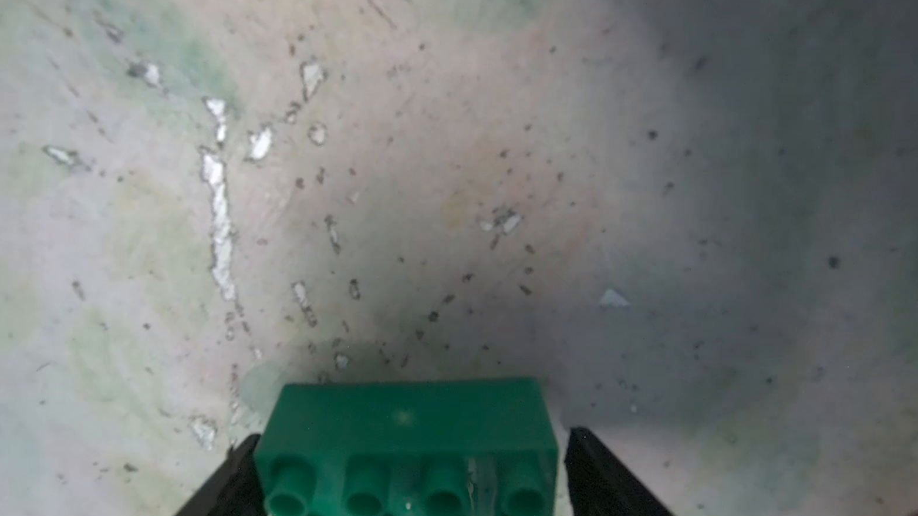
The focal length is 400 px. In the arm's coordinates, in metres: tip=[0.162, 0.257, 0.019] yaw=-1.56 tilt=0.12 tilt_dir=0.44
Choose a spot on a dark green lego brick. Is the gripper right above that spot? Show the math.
Dark green lego brick: at (397, 467)
Spot straight below the gripper: (409, 445)
Offset right in the picture ≈ -0.002 m
Offset up in the picture ≈ 0.008 m, after correcting for the viewing angle (in raw pixels, the point is below the landing spot)
Picture right, in the arm's axes = (cos(yaw), sin(yaw)) = (cos(-1.56), sin(-1.56)) = (0.011, -1.000)
Picture up, in the arm's axes = (-sin(yaw), cos(yaw)) = (1.000, 0.011)
Move = offset right × picture right + offset up × picture up = -0.002 × (0.011, -1.000) + 0.008 × (1.000, 0.011) = (0.008, 0.002) m
New position = tip + move = (0.162, 0.257) + (0.008, 0.002) = (0.170, 0.259) m
Length of the move = √(0.008² + 0.002²) = 0.008 m
Lined up (within 0.02 m)? 0.008 < 0.02, so yes
